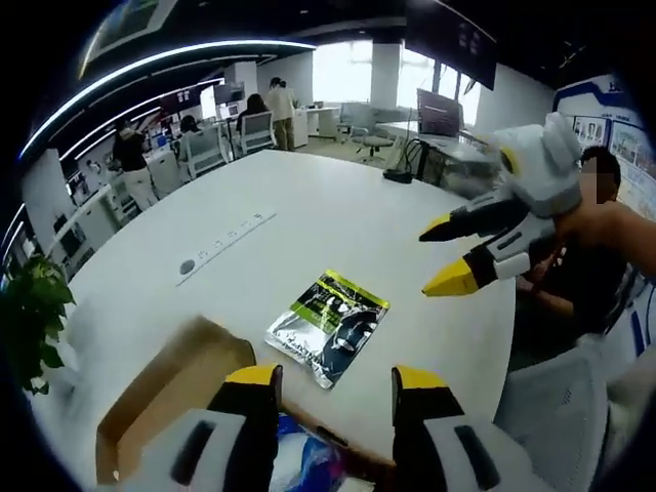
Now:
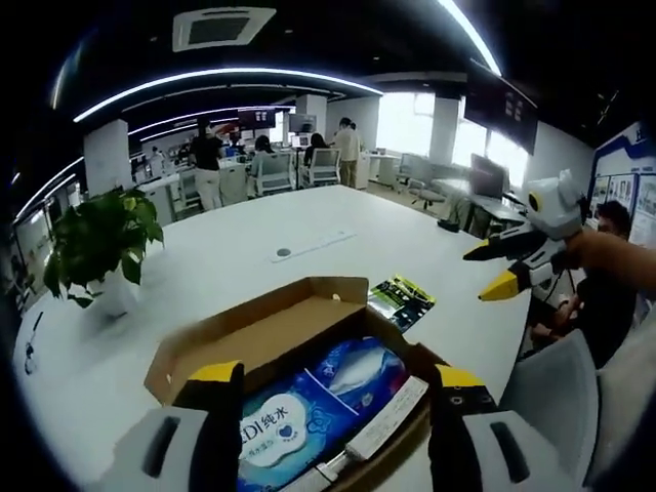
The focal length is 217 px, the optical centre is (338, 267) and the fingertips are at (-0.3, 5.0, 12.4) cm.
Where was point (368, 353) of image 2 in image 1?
[281, 445]
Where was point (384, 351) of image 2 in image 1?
[306, 438]
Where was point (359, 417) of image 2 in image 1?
out of view
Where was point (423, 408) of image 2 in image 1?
out of view
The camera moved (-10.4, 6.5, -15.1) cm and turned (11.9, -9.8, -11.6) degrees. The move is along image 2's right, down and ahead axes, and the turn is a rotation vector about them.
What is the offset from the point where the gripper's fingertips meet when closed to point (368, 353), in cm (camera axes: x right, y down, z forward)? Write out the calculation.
Same point in image 1: (281, 445)
Lens distortion: too large to triangulate
Estimated depth ≈ 26.8 cm
Right of the camera ≈ 3.9 cm
Down from the camera ≈ 11.2 cm
From the fingertips = (right, down, depth) − fingertips = (3.9, 11.2, 26.8) − (-0.3, 5.0, 12.4) = (4.2, 6.2, 14.4) cm
Between the fingers? no
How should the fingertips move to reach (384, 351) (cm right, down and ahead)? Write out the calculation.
Same point in image 1: (306, 438)
Lens distortion: too large to triangulate
Estimated depth ≈ 27.2 cm
Right of the camera ≈ 6.2 cm
Down from the camera ≈ 11.2 cm
From the fingertips = (right, down, depth) − fingertips = (6.2, 11.2, 27.2) − (-0.3, 5.0, 12.4) = (6.5, 6.2, 14.8) cm
Between the fingers? no
